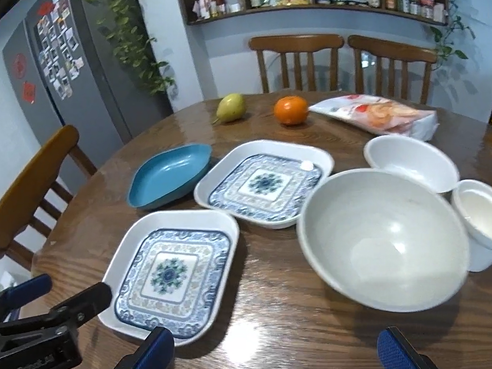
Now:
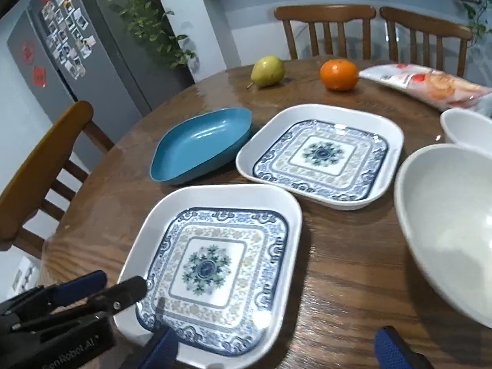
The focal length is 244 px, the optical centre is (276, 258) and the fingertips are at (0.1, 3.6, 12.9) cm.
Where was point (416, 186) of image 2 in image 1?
[328, 206]
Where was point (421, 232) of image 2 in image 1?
[331, 243]
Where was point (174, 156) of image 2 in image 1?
[147, 185]
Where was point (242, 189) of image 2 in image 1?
[197, 214]
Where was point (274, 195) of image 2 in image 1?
[221, 219]
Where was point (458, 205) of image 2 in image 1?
[372, 219]
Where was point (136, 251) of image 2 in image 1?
[115, 263]
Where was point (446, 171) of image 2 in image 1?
[359, 191]
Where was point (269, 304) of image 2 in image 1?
[213, 299]
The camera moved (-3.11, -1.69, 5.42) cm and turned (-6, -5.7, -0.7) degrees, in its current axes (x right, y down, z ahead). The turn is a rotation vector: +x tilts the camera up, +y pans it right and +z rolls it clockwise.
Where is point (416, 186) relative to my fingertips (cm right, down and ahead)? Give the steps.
In image 1: (328, 206)
Lens distortion: too large to triangulate
Depth ≈ 14.2 cm
Right of the camera ≈ 9.6 cm
Down from the camera ≈ -4.9 cm
Offset = (right, down, depth) − fingertips = (9.6, -4.9, 14.2) − (0.1, 3.6, 12.9) = (9.5, -8.5, 1.3) cm
Would closing now pinch that exact spot? no
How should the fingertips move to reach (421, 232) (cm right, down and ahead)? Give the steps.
In image 1: (331, 243)
Lens distortion: too large to triangulate
Depth ≈ 14.8 cm
Right of the camera ≈ 10.2 cm
Down from the camera ≈ -1.8 cm
Offset = (right, down, depth) − fingertips = (10.2, -1.8, 14.8) − (0.1, 3.6, 12.9) = (10.1, -5.4, 1.9) cm
Would closing now pinch that exact spot? no
